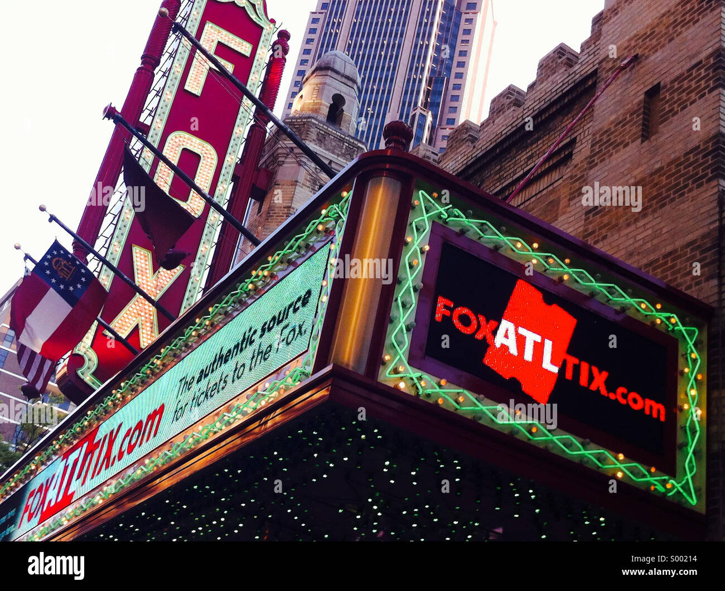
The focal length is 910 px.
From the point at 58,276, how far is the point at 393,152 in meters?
8.42

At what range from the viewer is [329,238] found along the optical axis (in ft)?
27.1

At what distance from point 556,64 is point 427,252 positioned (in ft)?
25.6

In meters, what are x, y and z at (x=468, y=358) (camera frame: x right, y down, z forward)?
(0.88, 0.52, 7.59)

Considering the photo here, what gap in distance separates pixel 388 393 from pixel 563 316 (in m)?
2.20

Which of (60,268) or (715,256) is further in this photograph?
(60,268)

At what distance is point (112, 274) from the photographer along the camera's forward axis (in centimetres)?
1739

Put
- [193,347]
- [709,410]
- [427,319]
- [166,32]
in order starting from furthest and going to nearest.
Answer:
[166,32]
[193,347]
[709,410]
[427,319]

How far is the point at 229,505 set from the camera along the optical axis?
9.41 m

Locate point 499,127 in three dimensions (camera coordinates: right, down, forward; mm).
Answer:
(2289, -2800, 15148)

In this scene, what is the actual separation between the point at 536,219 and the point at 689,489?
2.86 meters

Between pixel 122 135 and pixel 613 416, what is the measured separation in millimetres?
13770

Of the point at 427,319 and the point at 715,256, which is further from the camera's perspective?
the point at 715,256

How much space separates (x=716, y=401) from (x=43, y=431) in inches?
1467

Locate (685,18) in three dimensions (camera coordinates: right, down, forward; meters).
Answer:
(4.12, -3.54, 11.62)

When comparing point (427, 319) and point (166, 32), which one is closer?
point (427, 319)

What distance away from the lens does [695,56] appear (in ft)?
36.6

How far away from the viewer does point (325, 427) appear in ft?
23.4

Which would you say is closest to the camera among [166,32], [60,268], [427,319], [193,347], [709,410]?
[427,319]

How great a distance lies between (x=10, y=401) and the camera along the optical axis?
77.7m

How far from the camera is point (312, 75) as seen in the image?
23.5 metres

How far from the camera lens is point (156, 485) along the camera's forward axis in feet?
31.5

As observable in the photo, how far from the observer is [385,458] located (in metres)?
7.44
